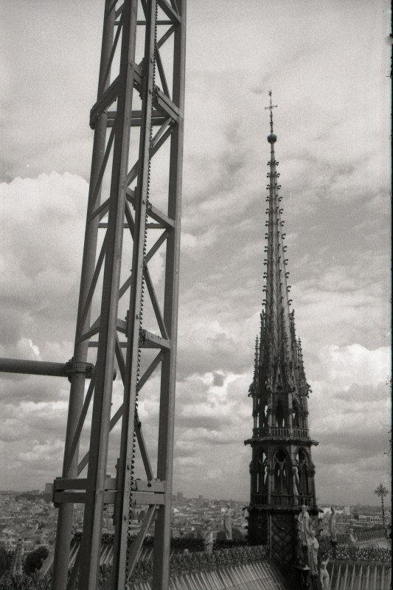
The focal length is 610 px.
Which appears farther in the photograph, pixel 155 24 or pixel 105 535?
pixel 105 535

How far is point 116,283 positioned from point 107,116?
3621 millimetres

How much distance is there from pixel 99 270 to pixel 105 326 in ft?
4.41

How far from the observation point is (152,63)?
9.63 m

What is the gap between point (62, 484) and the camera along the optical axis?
8617mm

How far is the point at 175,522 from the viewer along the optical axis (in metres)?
36.6

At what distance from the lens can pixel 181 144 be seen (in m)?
10.4

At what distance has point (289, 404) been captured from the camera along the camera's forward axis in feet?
127

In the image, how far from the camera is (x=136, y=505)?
8711 mm

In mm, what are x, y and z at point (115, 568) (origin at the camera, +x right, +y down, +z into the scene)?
(-1048, 3539, 7832)

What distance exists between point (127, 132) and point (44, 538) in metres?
20.1

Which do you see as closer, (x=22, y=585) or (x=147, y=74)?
(x=147, y=74)

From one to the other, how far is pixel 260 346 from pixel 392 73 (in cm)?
3575

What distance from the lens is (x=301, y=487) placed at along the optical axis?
122 ft

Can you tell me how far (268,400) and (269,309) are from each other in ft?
22.6

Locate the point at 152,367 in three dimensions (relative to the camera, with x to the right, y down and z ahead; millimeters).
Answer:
(-676, 1128, 9414)

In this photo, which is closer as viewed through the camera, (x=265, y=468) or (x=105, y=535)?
(x=105, y=535)

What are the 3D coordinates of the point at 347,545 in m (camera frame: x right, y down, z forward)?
(10.15, 16.81, 40.72)

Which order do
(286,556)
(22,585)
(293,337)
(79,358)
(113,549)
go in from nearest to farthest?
(113,549) → (79,358) → (22,585) → (286,556) → (293,337)

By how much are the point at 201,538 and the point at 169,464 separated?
3205cm

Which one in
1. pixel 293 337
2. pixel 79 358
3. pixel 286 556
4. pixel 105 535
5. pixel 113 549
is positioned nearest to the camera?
pixel 113 549

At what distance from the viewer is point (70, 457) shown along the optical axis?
8852 millimetres

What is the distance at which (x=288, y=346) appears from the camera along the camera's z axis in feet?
136
